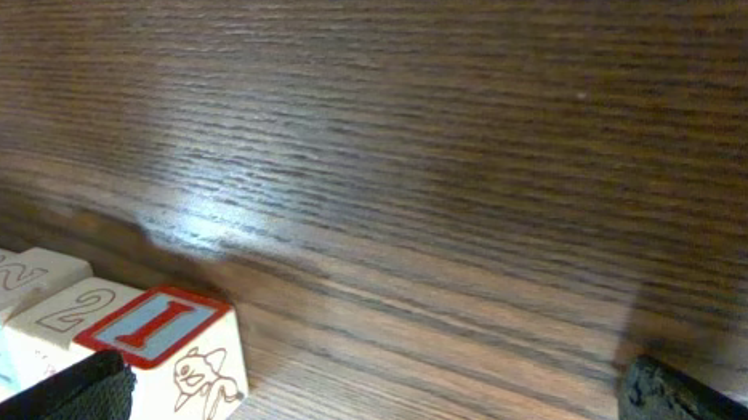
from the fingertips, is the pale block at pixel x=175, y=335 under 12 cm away Yes
